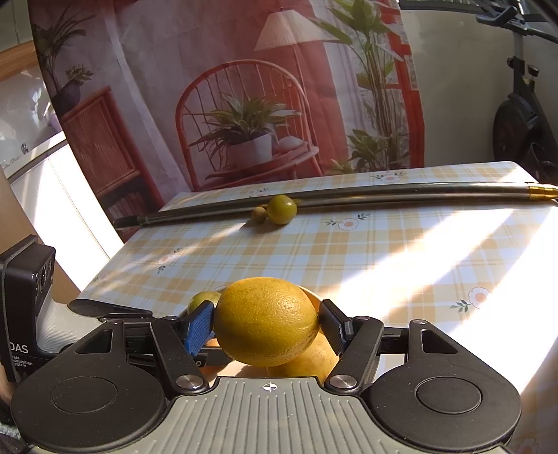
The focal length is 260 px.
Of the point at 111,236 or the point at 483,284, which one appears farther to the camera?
the point at 111,236

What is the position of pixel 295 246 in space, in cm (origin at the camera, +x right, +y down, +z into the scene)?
(3.9, 0.3, 37.1)

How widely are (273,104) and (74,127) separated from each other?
0.621 meters

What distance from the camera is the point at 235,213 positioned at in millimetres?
495

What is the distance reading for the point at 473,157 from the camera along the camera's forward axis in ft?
3.407

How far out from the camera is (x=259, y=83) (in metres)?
0.663

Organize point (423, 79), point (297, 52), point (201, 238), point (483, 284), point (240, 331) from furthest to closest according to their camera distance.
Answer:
point (423, 79) > point (297, 52) > point (201, 238) > point (483, 284) > point (240, 331)

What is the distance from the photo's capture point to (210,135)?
2.346ft

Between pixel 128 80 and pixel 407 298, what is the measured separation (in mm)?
816

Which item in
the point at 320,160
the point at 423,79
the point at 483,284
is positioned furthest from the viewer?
the point at 423,79

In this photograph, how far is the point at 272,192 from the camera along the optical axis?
54.3 centimetres

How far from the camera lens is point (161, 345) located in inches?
2.94

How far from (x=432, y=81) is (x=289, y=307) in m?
1.429

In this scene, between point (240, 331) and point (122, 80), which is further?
point (122, 80)

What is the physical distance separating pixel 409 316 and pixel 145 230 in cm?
58.3

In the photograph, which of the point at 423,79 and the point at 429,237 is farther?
the point at 423,79

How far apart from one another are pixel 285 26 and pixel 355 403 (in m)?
0.860

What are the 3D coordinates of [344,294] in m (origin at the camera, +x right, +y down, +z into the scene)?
(0.084, 0.056, 0.276)

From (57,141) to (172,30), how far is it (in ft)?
2.878

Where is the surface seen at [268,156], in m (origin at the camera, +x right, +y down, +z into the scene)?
(0.000, -0.271, 0.787)

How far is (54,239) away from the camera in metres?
0.950

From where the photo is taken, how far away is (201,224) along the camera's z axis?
0.519 meters

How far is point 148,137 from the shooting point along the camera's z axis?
0.668 metres
